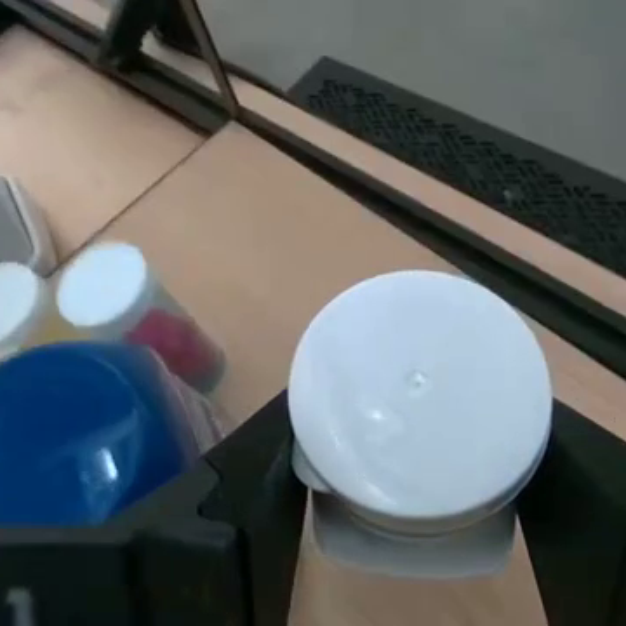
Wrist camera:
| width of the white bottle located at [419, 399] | 3.7 cm |
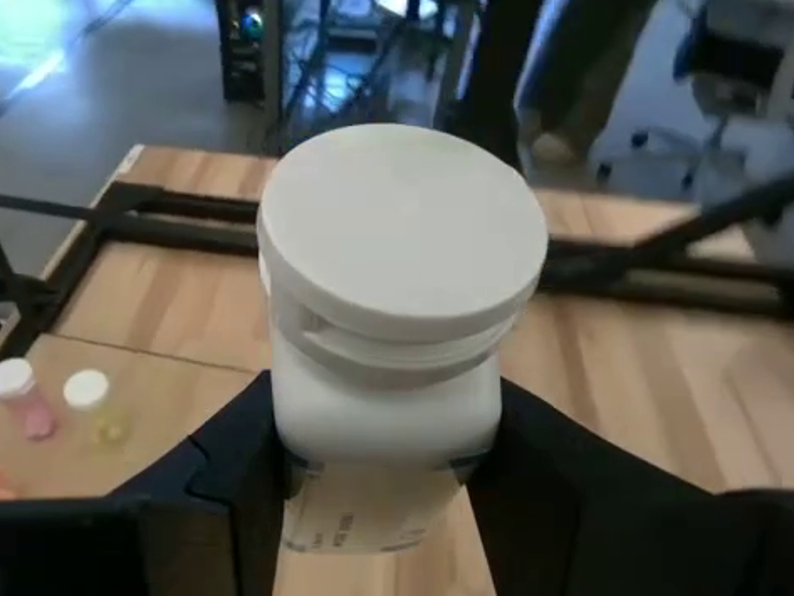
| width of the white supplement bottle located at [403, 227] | 3.4 cm |
